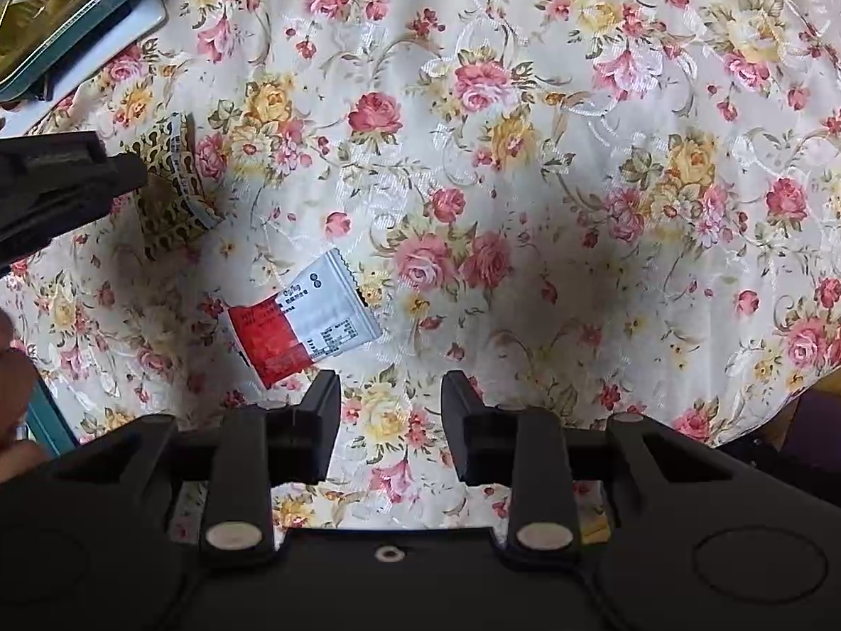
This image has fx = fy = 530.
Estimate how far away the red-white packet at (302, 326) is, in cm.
26.8
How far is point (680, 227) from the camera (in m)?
0.228
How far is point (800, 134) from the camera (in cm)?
20.8
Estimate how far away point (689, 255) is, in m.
0.228
